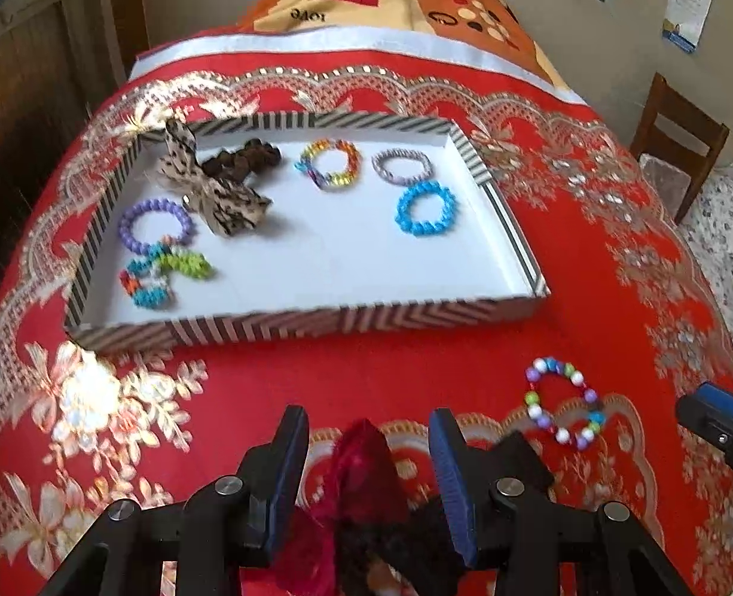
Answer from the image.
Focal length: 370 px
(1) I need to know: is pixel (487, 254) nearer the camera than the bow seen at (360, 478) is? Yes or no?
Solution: No.
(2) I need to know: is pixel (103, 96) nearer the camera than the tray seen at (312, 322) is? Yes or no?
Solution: No.
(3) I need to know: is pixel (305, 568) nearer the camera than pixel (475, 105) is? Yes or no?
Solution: Yes.
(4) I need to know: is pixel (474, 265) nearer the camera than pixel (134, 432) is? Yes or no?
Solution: No.
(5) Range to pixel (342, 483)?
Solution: 16.9 cm.
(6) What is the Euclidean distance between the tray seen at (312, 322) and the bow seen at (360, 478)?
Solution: 9.3 cm.
